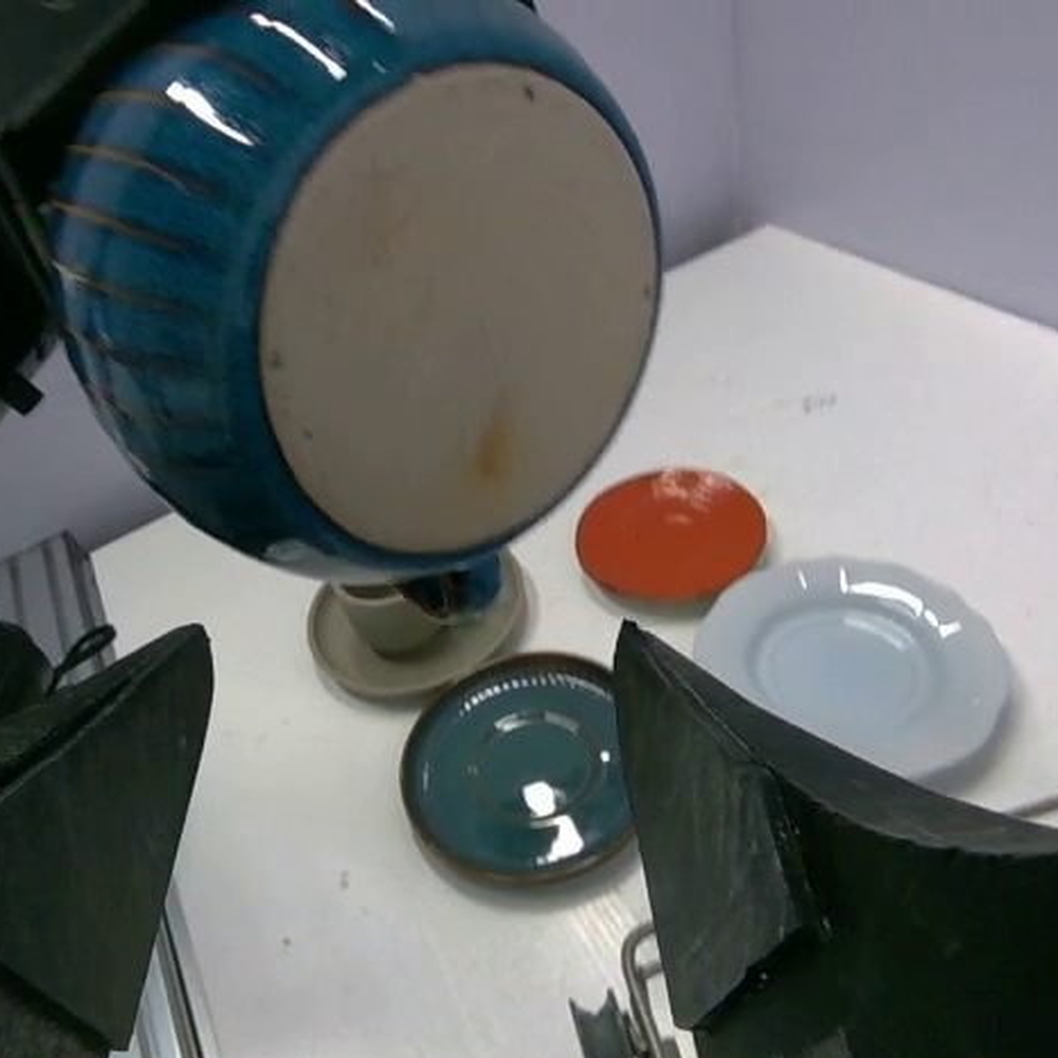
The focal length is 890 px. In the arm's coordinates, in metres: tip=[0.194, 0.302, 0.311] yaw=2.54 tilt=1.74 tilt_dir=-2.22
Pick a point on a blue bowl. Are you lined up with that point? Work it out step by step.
Blue bowl: at (422, 275)
Where the gripper would land, going straight down: (407, 649)
Gap right in the picture ≈ 0.020 m
Gap up in the picture ≈ -0.001 m
Picture right, in the arm's axes = (cos(yaw), sin(yaw)) = (cos(2.54), sin(2.54)) = (-0.824, 0.566)
Picture up, in the arm's axes = (-sin(yaw), cos(yaw)) = (-0.566, -0.824)
Move = gap right × picture right + gap up × picture up = 0.020 × (-0.824, 0.566) + (-0.001) × (-0.566, -0.824) = (-0.016, 0.012) m
Target = tip + move = (0.194, 0.302) + (-0.016, 0.012) = (0.178, 0.314) m
Distance to move = √((-0.016)² + 0.012²) = 0.02000 m
Lined up (within 0.02 m)? 0.02000 ≥ 0.02, so no
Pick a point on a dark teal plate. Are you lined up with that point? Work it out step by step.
Dark teal plate: at (526, 769)
Where the gripper would land, going straight down: (407, 649)
Gap right in the picture ≈ -0.025 m, after correcting for the viewing angle (in raw pixels, the point is right of the landing spot)
Gap up in the picture ≈ 0.183 m, after correcting for the viewing angle (in raw pixels, the point is below the landing spot)
Picture right, in the arm's axes = (cos(yaw), sin(yaw)) = (cos(2.54), sin(2.54)) = (-0.824, 0.566)
Picture up, in the arm's axes = (-sin(yaw), cos(yaw)) = (-0.566, -0.824)
Move = gap right × picture right + gap up × picture up = -0.025 × (-0.824, 0.566) + 0.183 × (-0.566, -0.824) = (-0.083, -0.165) m
Target = tip + move = (0.194, 0.302) + (-0.083, -0.165) = (0.111, 0.137) m
Distance to move = √((-0.083)² + (-0.165)²) = 0.185 m
Lined up (within 0.02 m)? 0.185 ≥ 0.02, so no
